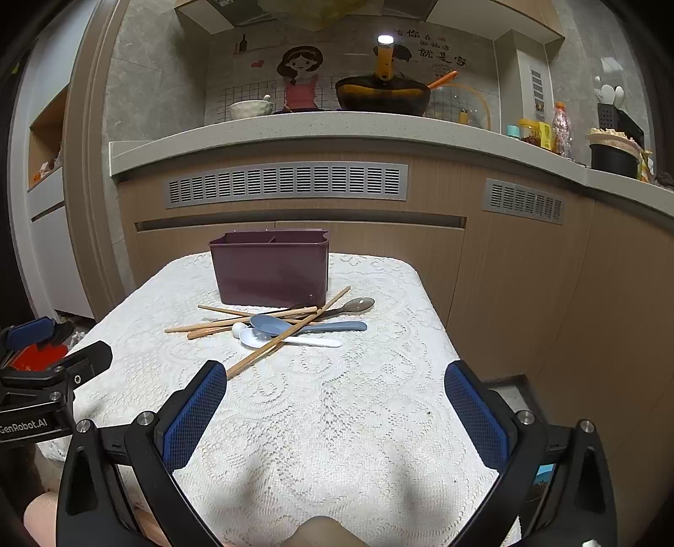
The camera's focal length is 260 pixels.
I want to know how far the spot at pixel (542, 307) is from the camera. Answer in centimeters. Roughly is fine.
61
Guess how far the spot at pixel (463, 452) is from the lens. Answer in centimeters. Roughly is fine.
17
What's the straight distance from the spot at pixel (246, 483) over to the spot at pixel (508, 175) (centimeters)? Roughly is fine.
72
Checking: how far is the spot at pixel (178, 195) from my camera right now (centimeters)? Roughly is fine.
54
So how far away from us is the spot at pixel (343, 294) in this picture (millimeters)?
439
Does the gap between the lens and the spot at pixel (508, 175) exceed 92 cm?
no
